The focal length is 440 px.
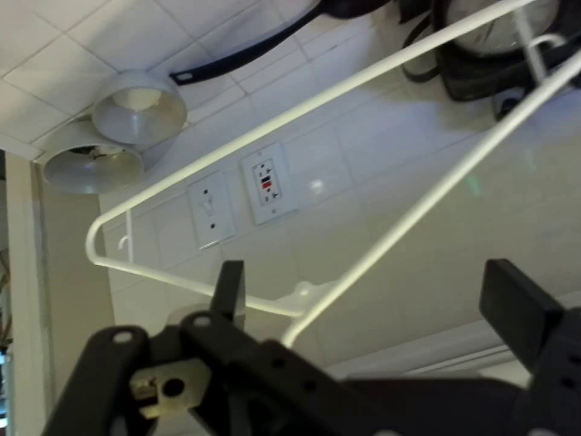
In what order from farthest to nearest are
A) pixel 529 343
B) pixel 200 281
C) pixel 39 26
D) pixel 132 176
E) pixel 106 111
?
pixel 132 176 → pixel 200 281 → pixel 106 111 → pixel 39 26 → pixel 529 343

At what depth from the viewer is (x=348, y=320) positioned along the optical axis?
565 millimetres

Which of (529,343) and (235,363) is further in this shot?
(529,343)

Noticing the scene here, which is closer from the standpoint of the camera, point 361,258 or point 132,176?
point 361,258

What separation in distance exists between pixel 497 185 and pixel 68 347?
2.322 ft

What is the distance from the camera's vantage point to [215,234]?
0.675 m

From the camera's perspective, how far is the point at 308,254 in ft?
1.993

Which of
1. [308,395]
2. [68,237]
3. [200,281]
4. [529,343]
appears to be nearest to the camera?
[308,395]

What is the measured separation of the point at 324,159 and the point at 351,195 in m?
0.069

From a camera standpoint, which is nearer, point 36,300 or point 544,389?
point 544,389

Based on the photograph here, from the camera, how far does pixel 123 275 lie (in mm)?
733

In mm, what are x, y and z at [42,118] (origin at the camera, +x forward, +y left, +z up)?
(638, 360, 144)

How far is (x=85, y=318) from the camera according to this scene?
747mm

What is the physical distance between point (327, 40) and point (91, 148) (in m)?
0.412

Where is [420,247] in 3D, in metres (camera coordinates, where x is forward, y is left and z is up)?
(0.550, -0.161, -0.036)

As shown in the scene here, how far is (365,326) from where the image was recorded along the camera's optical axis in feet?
1.820

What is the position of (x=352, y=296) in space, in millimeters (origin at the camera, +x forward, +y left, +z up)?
(570, -79, -101)

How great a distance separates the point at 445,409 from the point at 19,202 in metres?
0.968

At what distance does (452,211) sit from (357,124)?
7.04 inches

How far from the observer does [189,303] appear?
0.668 meters

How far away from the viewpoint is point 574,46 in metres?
0.506

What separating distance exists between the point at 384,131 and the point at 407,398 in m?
0.547

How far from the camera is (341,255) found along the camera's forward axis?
58.9 cm
